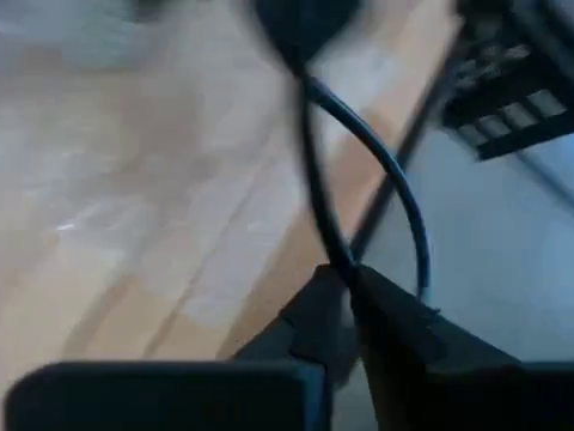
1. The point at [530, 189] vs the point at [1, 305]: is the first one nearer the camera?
No
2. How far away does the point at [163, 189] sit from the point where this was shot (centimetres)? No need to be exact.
28 cm
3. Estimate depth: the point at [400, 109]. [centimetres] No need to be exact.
37 cm
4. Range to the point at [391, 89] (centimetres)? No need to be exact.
37 cm
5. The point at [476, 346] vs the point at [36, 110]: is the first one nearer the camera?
Yes
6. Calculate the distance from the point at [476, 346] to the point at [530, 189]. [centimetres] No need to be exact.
182 cm
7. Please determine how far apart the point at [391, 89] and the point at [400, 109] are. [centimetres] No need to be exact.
2 cm
